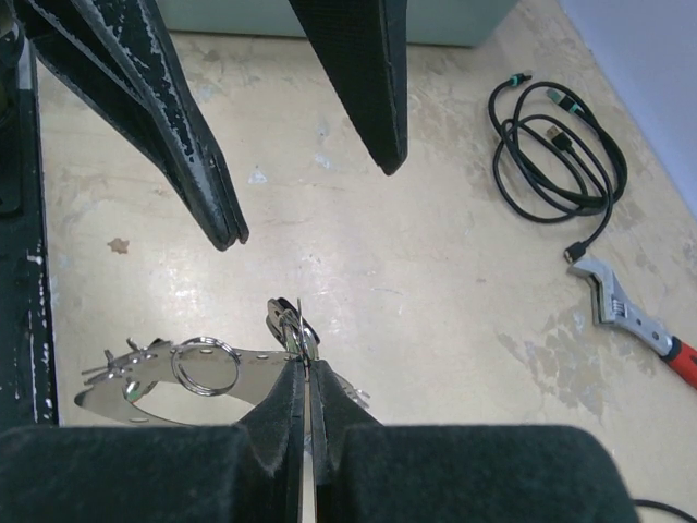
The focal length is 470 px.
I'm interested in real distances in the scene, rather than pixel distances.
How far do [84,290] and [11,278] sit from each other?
0.052 meters

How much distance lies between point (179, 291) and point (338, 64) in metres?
0.279

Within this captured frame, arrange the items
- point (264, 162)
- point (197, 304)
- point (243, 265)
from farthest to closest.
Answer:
1. point (264, 162)
2. point (243, 265)
3. point (197, 304)

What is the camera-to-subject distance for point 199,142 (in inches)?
4.09

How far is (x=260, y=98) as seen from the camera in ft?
1.571

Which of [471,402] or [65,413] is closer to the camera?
[65,413]

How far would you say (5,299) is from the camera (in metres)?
0.324

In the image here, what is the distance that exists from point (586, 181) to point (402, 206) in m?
0.248

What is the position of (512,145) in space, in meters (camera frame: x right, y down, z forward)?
(0.174, -0.124, 0.520)

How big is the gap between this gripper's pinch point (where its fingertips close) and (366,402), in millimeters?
245

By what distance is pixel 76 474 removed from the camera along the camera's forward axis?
0.099 ft

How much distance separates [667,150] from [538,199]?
246mm

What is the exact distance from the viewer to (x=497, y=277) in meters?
0.471

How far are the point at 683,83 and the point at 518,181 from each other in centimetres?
28.6

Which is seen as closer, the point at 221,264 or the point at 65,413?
the point at 65,413

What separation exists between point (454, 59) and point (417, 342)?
0.378 meters

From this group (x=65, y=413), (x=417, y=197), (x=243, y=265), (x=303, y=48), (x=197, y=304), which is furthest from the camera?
(x=303, y=48)

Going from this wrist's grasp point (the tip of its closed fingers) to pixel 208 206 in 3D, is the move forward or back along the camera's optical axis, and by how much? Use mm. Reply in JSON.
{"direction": "back", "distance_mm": 38}

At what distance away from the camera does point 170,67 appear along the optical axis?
0.314ft

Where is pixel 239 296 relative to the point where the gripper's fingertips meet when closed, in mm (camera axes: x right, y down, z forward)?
(-77, 1, 234)

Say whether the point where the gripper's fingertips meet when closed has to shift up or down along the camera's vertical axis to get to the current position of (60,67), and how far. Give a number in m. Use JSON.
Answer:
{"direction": "up", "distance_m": 0.081}

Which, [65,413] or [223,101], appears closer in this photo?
[65,413]

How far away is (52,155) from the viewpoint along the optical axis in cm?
38.4

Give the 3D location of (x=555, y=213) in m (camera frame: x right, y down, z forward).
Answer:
(0.226, -0.053, 0.534)

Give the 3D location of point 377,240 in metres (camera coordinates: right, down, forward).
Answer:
(0.026, -0.020, 0.447)

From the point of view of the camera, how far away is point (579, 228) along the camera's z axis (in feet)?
1.759

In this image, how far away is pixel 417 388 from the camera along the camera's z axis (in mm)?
396
